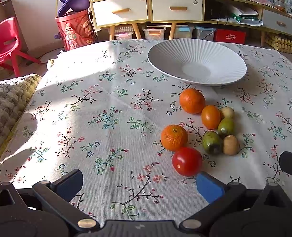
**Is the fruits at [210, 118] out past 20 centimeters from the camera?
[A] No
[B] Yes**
B

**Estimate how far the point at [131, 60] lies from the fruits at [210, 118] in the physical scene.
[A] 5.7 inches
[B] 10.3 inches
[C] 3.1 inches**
B

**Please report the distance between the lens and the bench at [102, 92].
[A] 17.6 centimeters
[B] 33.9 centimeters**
B

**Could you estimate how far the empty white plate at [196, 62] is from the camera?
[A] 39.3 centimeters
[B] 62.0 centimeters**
A

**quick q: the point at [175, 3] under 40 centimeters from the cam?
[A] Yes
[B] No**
B

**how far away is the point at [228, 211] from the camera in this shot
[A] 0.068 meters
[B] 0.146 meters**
A

